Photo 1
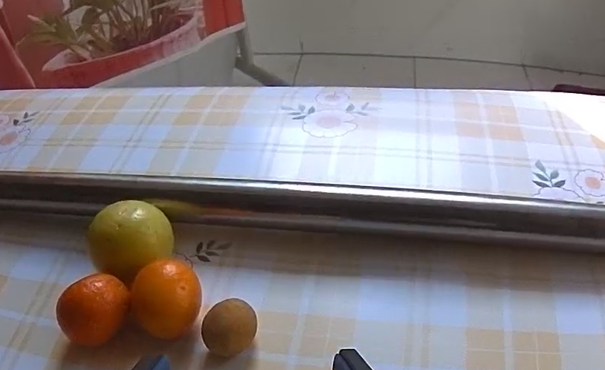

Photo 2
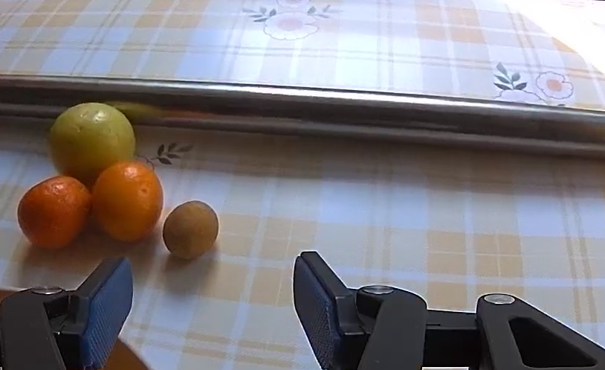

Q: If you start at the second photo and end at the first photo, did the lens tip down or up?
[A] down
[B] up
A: [B]
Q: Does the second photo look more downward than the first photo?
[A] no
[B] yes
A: [B]
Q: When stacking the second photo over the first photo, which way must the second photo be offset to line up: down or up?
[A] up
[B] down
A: [B]
